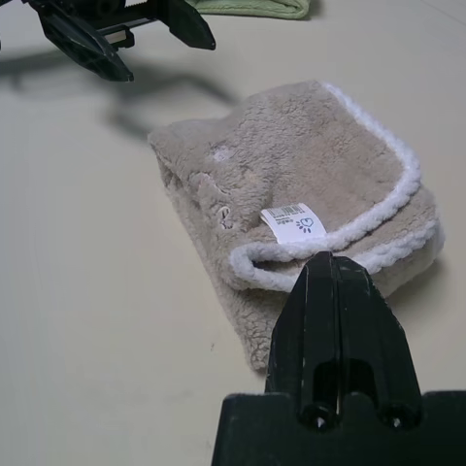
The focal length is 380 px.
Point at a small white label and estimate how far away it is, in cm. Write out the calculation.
Pixel: (292, 223)
Edges: (270, 227), (318, 219)
Size in the image = sqrt((318 - 270)^2 + (227 - 219)^2) = 49 px
Actual size: about 2.5 cm
Depth = focal length * actual size / size in the image = 380 * 2.5 / 49 = 19.4 cm
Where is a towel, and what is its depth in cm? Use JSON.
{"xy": [297, 146], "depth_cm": 22.9}
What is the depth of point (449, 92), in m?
0.375
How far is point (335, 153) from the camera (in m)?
0.223
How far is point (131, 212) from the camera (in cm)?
24.1
